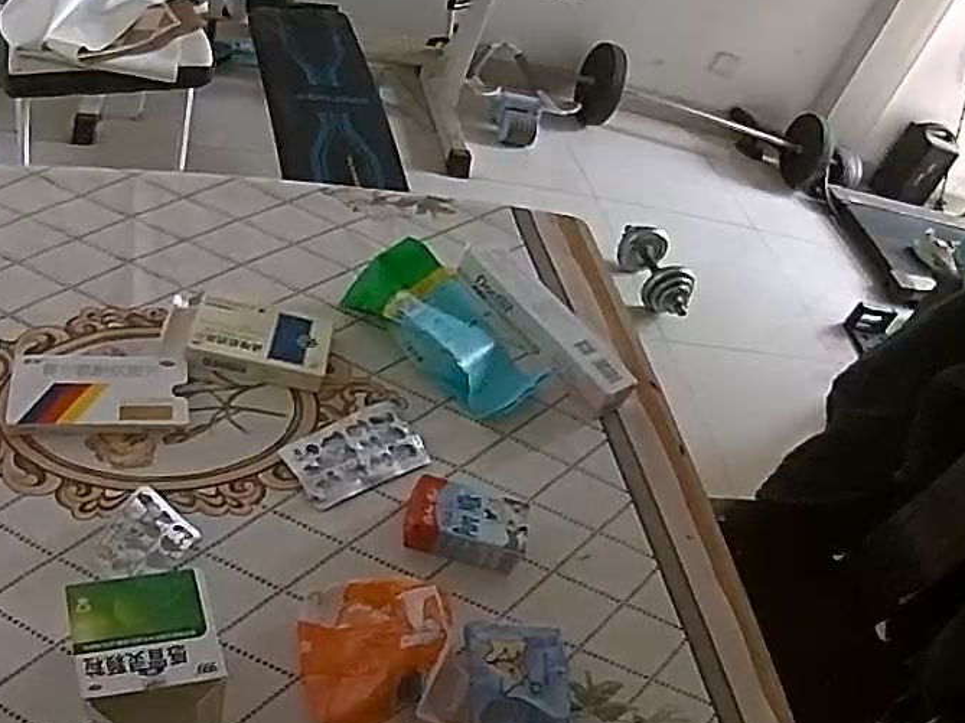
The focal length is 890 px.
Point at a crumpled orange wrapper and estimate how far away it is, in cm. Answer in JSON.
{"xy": [368, 648], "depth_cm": 55.7}
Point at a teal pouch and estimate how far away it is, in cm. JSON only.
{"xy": [462, 357], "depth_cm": 75.1}
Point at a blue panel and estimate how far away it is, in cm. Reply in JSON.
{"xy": [294, 344], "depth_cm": 73.6}
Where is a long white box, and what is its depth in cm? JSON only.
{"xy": [548, 331], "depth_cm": 82.3}
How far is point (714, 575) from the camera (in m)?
0.75
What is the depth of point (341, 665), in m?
0.55
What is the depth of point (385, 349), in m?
0.78
